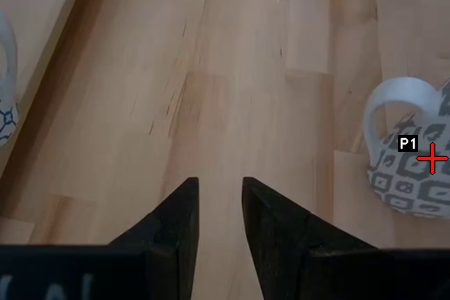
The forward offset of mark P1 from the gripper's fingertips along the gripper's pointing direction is 5.5 cm.
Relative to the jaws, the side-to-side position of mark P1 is 12.5 cm right.
